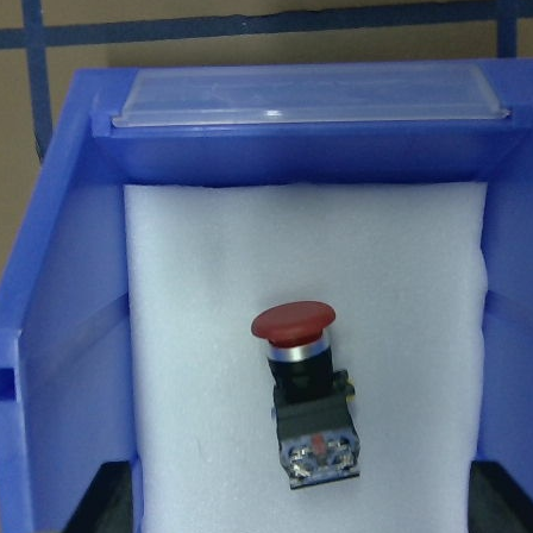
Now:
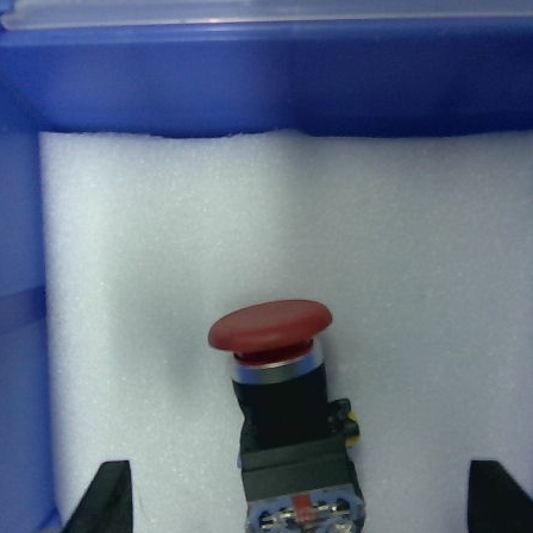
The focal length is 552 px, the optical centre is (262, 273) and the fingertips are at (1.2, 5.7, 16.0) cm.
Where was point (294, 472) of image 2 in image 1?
[311, 420]
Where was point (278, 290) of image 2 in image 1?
[296, 294]
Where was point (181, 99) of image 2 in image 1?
[228, 165]
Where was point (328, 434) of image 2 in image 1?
[334, 394]
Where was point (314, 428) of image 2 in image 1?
[324, 390]
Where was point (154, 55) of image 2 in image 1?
[213, 142]
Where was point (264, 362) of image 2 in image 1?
[290, 346]
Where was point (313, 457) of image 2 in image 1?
[324, 410]
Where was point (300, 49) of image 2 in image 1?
[313, 139]
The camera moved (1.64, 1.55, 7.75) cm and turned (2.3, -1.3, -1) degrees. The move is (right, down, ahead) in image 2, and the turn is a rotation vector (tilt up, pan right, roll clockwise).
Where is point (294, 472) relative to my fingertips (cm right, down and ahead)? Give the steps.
In image 1: (311, 420)
Lens distortion: small
Corrected for the turn = (311, 420) rotated by (-2.3, 1.3, 1) degrees = (321, 445)
Shift in x = 321 − 294 = 27 px
Pixels from centre = 321 − 262 = 59 px
Depth = (focal length × move right − pixels from centre × move ahead) ÷ shift = (552 × 1.64 − 59 × 7.75) ÷ 27 = (905.28 − 457.25) ÷ 27 = 448.03 ÷ 27 = 16.6 cm
Right of the camera = (x − centre x) × depth ÷ focal length = (294 − 262) × 16.6 ÷ 552 = 1.0 cm
Down from the camera = (y − centre y) × depth ÷ focal length = (472 − 273) × 16.6 ÷ 552 = 6.0 cm
Offset = (right, down, depth) − fingertips = (1.0, 6.0, 16.6) − (1.2, 5.7, 16.0) = (-0.2, 0.3, 0.6) cm
Would closing now pinch that exact spot? maybe
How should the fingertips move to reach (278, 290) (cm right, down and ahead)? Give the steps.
In image 1: (296, 294)
Lens distortion: small
Corrected for the turn = (296, 294) rotated by (-2.3, 1.3, 1) degrees = (308, 317)
Shift in x = 308 − 278 = 30 px
Pixels from centre = 308 − 262 = 46 px
Depth = (focal length × move right − pixels from centre × move ahead) ÷ shift = (552 × 1.64 − 46 × 7.75) ÷ 30 = (905.28 − 356.5) ÷ 30 = 548.78 ÷ 30 = 18.3 cm
Right of the camera = (x − centre x) × depth ÷ focal length = (278 − 262) × 18.3 ÷ 552 = 0.5 cm
Down from the camera = (y − centre y) × depth ÷ focal length = (290 − 273) × 18.3 ÷ 552 = 0.6 cm
Offset = (right, down, depth) − fingertips = (0.5, 0.6, 18.3) − (1.2, 5.7, 16.0) = (-0.7, -5.1, 2.3) cm
Would closing now pinch that exact spot? no
